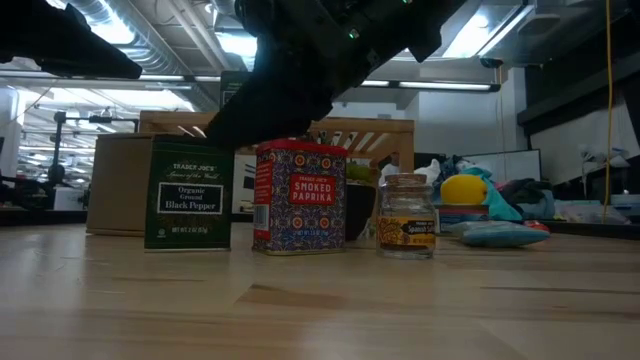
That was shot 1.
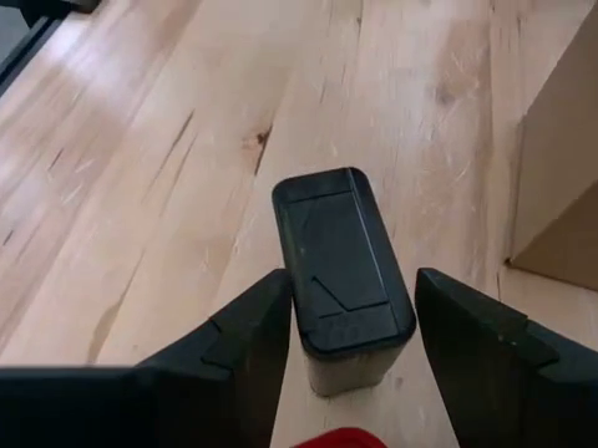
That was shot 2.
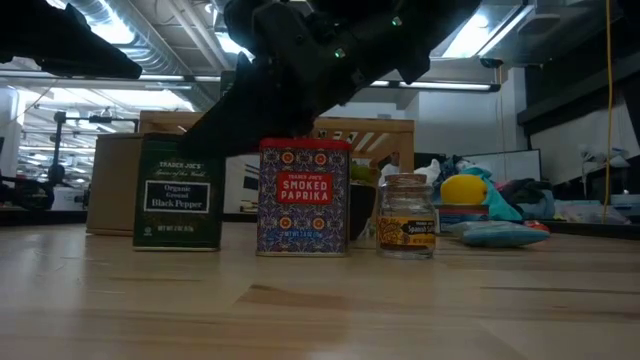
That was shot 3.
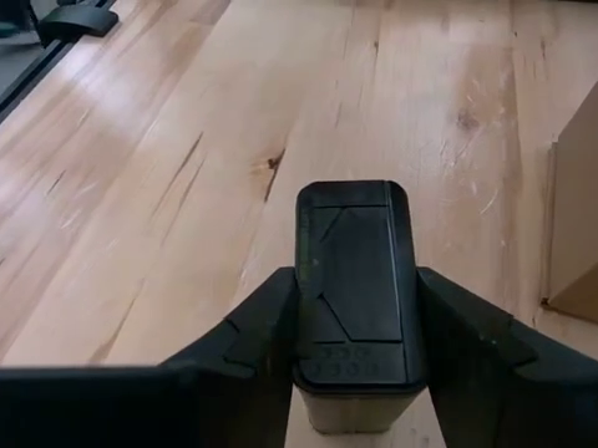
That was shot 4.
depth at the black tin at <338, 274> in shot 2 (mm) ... 107
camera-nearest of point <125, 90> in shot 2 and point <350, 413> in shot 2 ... point <350, 413> in shot 2
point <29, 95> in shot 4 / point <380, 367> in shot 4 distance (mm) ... 293
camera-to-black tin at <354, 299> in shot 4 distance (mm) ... 92
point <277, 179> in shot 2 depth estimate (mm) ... 224
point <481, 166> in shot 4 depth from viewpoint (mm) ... 215
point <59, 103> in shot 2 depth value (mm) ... 262
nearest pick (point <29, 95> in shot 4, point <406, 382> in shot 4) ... point <406, 382> in shot 4
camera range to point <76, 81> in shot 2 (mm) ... 271
